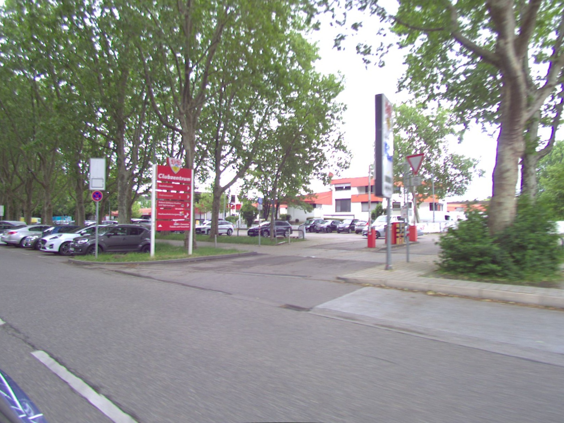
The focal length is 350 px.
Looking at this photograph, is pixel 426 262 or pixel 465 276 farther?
pixel 426 262

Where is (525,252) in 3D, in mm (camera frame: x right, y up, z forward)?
(5755, -954, 8264)

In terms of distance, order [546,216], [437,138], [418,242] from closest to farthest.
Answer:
[546,216] → [418,242] → [437,138]

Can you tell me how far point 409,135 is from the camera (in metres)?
37.1

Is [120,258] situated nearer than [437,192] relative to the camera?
Yes

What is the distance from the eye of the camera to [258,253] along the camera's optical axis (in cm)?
1794

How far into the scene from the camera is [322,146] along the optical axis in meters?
22.4

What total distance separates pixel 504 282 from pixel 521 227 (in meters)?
1.47

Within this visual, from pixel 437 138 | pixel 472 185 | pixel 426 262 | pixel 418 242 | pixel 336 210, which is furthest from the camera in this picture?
pixel 336 210

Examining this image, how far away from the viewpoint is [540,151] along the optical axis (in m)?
66.3

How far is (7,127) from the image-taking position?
3306 cm

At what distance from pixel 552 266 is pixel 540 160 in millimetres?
71184

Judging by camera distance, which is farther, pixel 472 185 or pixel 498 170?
pixel 472 185

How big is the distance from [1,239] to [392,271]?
23572 mm

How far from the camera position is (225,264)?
42.4 ft

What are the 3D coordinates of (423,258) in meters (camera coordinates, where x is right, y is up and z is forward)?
(5.81, -1.89, 14.36)

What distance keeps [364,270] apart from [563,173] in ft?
35.9

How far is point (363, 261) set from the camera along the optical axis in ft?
44.7

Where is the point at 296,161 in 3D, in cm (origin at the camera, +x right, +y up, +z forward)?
(121, 388, 2816)

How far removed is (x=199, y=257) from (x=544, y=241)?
11631 mm

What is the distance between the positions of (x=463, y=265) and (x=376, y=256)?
6917 mm

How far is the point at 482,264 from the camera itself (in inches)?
347

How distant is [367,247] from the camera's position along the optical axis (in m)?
20.7
